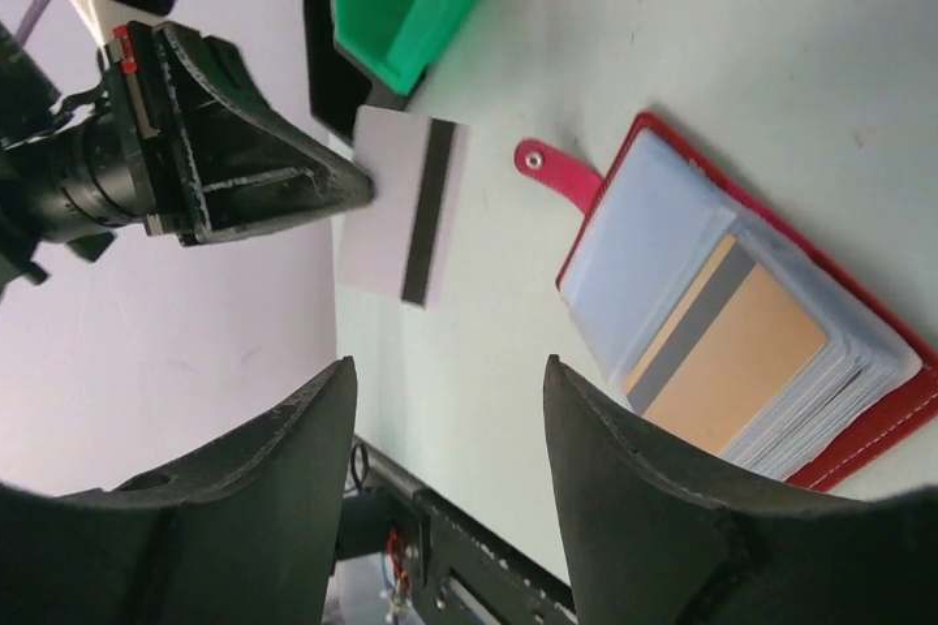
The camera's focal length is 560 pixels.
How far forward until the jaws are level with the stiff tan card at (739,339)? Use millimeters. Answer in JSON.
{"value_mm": 32}
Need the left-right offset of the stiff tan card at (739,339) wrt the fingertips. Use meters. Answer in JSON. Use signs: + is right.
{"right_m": 0.099}
